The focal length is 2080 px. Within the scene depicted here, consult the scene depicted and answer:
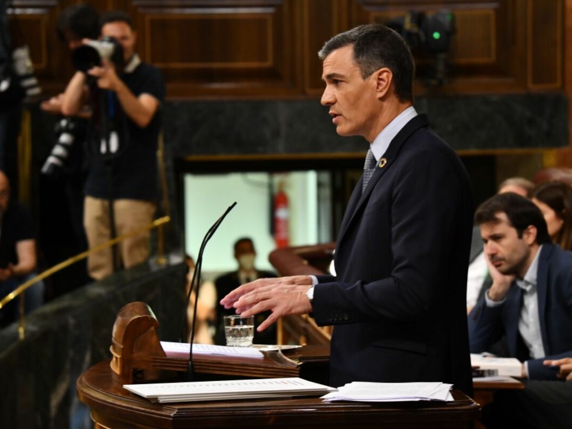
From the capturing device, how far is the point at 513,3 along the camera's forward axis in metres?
15.3

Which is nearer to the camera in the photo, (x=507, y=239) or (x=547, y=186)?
(x=507, y=239)

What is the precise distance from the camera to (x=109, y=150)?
31.9ft

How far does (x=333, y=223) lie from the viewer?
17.2 m

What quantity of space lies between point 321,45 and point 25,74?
3180 mm

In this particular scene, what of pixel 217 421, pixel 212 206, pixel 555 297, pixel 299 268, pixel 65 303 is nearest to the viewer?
pixel 217 421

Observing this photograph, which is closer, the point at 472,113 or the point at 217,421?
the point at 217,421

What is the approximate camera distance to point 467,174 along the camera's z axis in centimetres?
403

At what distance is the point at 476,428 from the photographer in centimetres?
423

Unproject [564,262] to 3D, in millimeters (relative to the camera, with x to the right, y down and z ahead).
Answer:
(908, 157, 6788)

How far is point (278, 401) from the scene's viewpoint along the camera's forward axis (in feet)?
11.7

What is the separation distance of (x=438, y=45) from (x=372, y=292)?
10603 mm

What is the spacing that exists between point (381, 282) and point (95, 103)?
648 cm

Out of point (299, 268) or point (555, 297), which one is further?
point (299, 268)

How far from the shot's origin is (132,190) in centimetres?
1047

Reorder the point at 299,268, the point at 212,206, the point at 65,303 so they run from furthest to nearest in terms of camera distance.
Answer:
the point at 212,206 → the point at 65,303 → the point at 299,268

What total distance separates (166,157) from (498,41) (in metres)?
2.61

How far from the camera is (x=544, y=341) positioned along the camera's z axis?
6.74 meters

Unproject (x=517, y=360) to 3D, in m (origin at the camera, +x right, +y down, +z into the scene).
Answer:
(0.71, 0.45, 6.37)

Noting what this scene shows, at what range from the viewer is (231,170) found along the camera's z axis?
16722 mm

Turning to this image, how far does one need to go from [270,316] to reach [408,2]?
37.2ft

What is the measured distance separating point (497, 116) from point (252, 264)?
212 cm

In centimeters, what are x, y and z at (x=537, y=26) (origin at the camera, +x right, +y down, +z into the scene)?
(184, -138, 1520)
